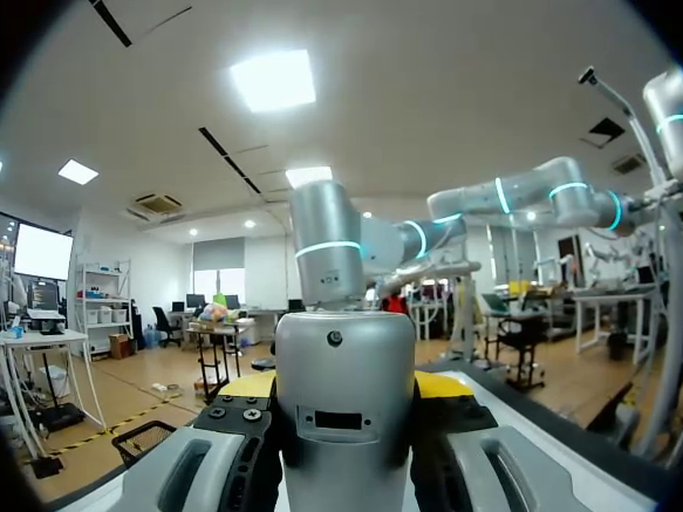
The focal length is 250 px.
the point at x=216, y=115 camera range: 181 centimetres
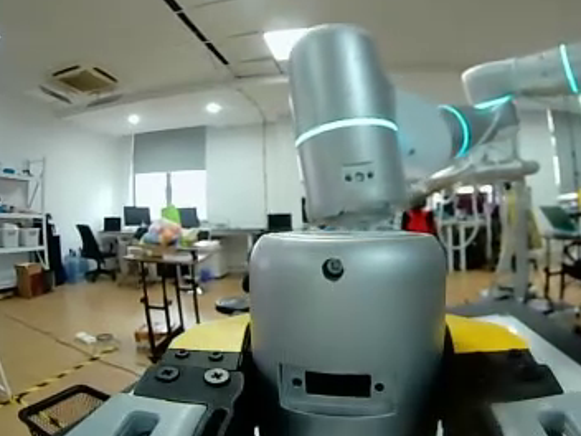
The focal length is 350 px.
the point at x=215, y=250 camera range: 259 centimetres
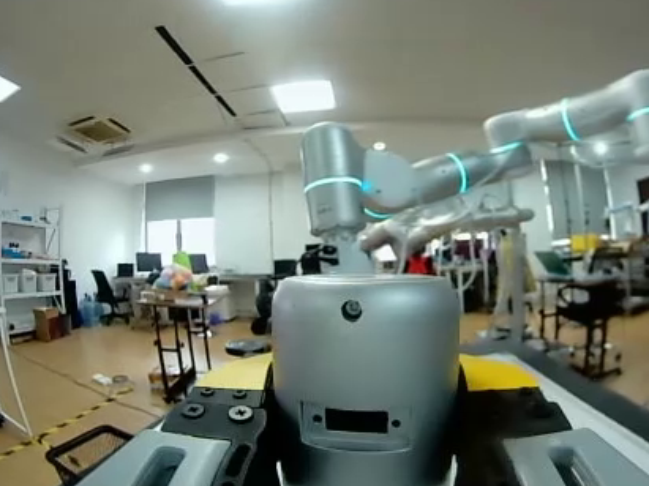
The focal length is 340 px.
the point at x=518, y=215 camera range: 184 centimetres
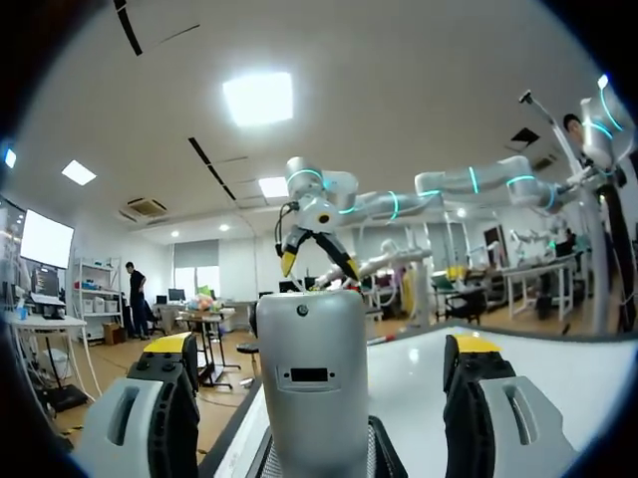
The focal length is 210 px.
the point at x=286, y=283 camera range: 425 centimetres
